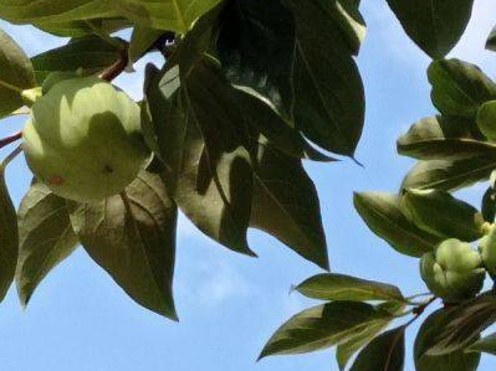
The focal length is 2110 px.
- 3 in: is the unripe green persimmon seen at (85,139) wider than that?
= no
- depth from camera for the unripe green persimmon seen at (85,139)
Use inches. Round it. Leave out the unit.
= 36
